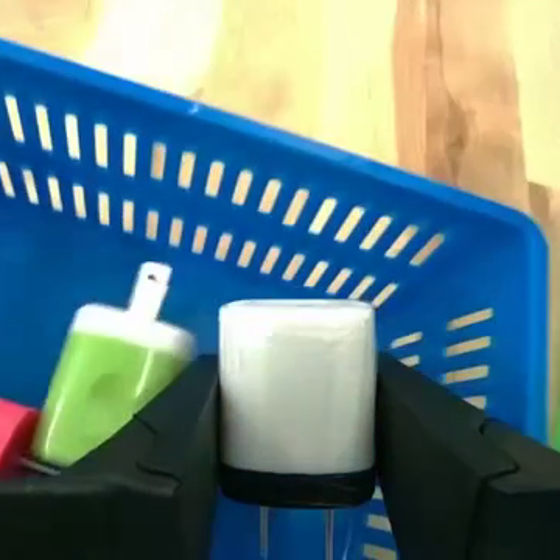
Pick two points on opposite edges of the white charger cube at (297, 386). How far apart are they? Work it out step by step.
Real size: about 3.4 cm
Edge pixels: (297, 301), (297, 506)
Size in pixels = 506 - 301 = 205 px
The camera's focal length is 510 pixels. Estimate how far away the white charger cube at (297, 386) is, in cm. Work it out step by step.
Distance from the camera = focal length * real size / size in pixels = 510 * 3.4 / 205 = 8.5 cm
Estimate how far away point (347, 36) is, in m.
0.209
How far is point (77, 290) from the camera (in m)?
0.145
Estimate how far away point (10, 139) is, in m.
0.125
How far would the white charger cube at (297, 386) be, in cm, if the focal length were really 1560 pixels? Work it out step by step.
Distance from the camera = focal length * real size / size in pixels = 1560 * 3.4 / 205 = 25.9 cm
